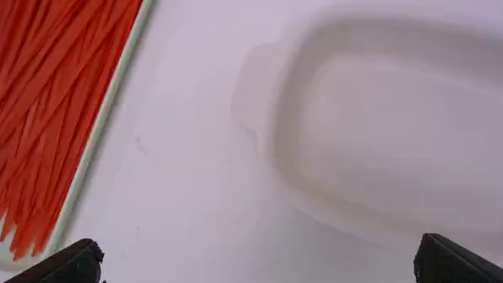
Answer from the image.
> How far is the shallow white dish @ x=391, y=122 from the end effector fingertips in inches? No need to be exact. Spell it out.
seven inches
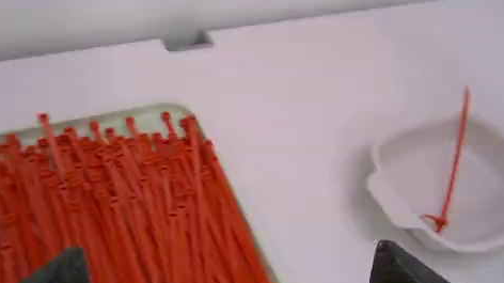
> How far is the white dish @ x=391, y=194 from the end effector fingertips in inches? No need to be exact. Spell it out.
thirteen inches
